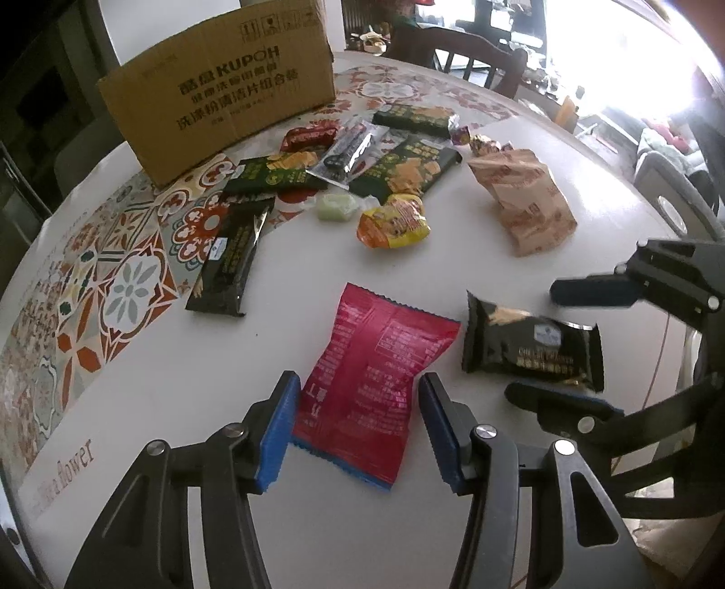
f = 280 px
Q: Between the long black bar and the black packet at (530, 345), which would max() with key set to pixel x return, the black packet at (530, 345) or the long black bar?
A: the black packet
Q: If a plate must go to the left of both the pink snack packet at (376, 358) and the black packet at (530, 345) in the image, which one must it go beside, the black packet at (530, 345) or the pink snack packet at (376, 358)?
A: the pink snack packet
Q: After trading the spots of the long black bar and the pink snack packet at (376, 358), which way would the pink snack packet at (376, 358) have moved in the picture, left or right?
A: left
